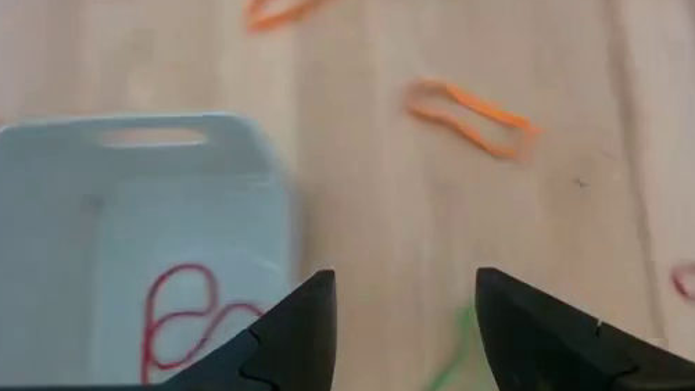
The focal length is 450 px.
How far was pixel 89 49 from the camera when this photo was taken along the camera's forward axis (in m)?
0.294

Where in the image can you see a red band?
(185, 314)

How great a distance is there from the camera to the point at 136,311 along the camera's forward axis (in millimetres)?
258

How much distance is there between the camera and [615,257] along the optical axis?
232 mm

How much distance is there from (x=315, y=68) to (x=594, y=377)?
24.2 centimetres

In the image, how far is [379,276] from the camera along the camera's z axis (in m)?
0.245

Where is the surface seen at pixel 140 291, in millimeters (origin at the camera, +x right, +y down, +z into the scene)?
(-118, 55, 259)

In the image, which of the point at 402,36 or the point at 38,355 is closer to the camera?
the point at 38,355

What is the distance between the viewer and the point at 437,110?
259 mm

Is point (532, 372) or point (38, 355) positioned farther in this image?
point (38, 355)

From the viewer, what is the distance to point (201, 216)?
10.35 inches

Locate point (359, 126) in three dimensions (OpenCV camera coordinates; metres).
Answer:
(0.008, -0.040, 0.263)

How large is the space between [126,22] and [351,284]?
0.221 meters

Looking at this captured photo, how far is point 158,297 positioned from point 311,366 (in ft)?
0.688

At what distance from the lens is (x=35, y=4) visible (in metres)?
0.305

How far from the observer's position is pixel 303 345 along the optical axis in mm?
71

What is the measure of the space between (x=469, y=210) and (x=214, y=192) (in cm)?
14.6

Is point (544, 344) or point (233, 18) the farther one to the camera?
point (233, 18)
